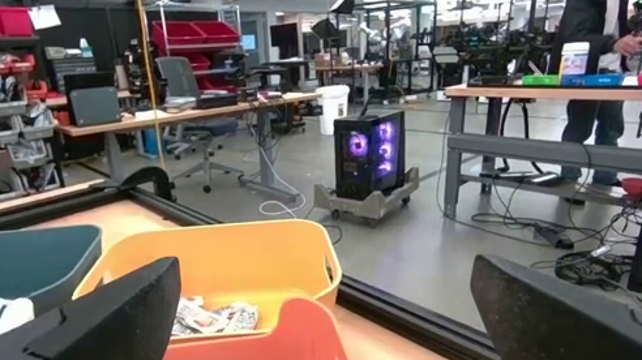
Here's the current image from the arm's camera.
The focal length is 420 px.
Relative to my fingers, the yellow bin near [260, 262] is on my left.
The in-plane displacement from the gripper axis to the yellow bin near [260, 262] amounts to 34 mm to the left and 163 mm down.
